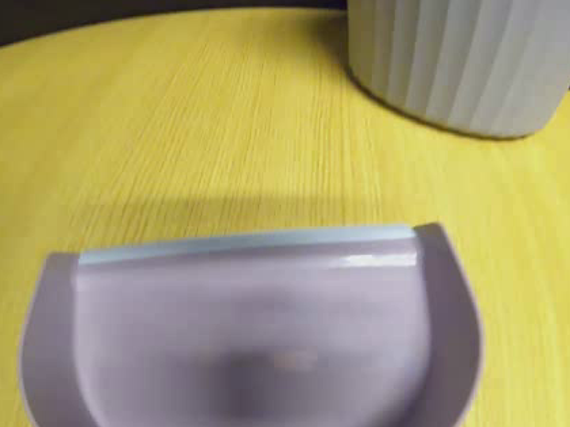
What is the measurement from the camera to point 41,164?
0.902ft

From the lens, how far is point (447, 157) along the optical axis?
27.3 cm

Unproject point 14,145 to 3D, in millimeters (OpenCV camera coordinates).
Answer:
(-207, -75, 295)

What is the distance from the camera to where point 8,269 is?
8.41 inches

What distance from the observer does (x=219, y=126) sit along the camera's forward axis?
292 millimetres

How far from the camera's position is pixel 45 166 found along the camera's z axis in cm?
27.4

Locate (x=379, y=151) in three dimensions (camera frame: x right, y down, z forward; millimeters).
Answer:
(60, -48, 274)

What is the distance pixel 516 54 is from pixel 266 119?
173 millimetres

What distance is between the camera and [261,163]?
26.6cm

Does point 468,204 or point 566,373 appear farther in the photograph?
point 468,204

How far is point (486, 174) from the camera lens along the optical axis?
0.870 ft

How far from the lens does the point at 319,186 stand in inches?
9.93

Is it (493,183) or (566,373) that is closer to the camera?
(566,373)

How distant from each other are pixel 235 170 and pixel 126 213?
0.07 meters

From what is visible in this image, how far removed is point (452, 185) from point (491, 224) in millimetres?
37

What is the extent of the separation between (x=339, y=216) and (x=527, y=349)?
12.6cm
